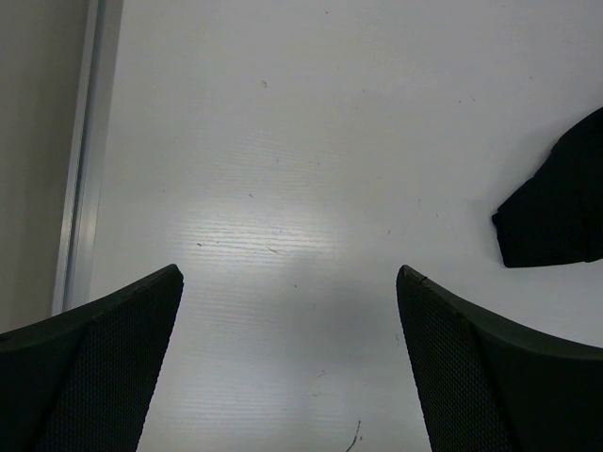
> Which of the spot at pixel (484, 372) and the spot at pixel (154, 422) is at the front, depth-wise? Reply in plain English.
Closer: the spot at pixel (484, 372)
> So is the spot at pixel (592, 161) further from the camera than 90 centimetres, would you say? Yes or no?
no
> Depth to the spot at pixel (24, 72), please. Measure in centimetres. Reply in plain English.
I'd say 34.4 centimetres.
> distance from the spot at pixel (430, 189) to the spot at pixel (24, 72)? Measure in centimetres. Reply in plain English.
I get 40.3 centimetres.
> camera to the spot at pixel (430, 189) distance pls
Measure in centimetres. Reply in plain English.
Looks like 36.7 centimetres.
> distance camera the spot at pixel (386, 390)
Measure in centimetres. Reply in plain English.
34.9 centimetres from the camera.
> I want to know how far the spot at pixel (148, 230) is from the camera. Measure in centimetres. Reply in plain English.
Approximately 36.0 centimetres.
